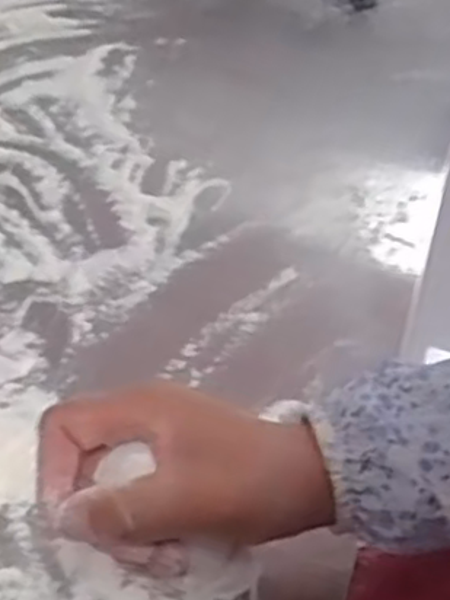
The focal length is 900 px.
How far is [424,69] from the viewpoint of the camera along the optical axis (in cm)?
74.4

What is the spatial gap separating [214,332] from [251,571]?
0.561 ft

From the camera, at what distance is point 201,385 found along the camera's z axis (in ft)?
1.660

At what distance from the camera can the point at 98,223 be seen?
580mm

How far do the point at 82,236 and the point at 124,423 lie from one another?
0.248m

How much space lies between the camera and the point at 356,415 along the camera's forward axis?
354 mm

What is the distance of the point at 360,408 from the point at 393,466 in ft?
0.083

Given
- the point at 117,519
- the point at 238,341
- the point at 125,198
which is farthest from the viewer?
the point at 125,198

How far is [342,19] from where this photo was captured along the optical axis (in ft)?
2.301

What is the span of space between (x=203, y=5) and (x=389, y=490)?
1.630 feet

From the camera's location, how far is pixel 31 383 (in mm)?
509

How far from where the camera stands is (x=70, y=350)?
0.523m

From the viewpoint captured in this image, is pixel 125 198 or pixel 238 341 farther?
pixel 125 198

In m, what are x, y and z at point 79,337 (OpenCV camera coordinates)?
(-0.086, 0.022, 0.527)

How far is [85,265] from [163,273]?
5.0 centimetres

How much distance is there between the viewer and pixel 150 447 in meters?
0.344

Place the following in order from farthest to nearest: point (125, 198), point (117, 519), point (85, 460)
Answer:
point (125, 198)
point (85, 460)
point (117, 519)

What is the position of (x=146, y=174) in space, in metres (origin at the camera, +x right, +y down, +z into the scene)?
(-0.054, -0.086, 0.609)

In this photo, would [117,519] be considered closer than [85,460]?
Yes

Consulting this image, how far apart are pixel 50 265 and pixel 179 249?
83 mm

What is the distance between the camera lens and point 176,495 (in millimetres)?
333

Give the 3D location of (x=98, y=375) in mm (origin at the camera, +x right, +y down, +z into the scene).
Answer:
(-73, 43, 515)
